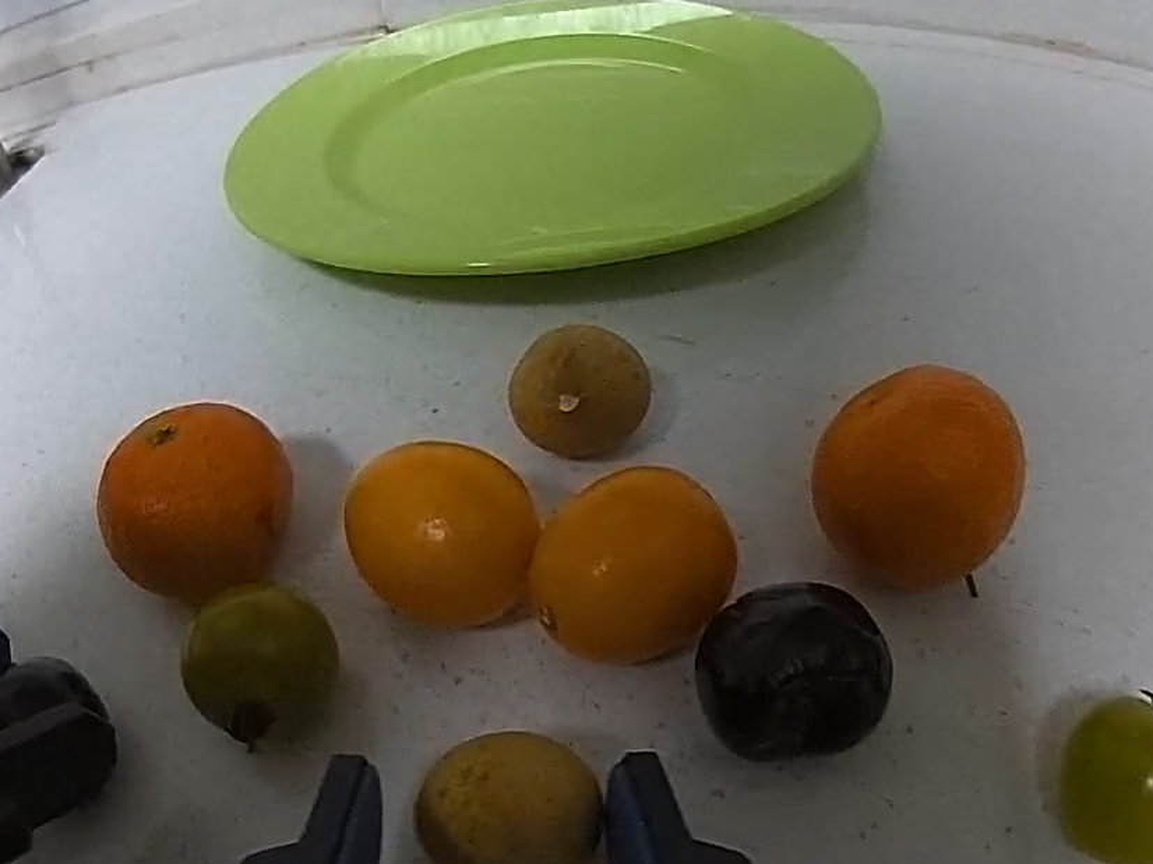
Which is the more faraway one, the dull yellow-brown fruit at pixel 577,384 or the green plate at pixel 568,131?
green plate
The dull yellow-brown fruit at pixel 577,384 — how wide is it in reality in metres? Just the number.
0.027
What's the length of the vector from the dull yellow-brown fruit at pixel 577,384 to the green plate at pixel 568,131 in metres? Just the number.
0.152
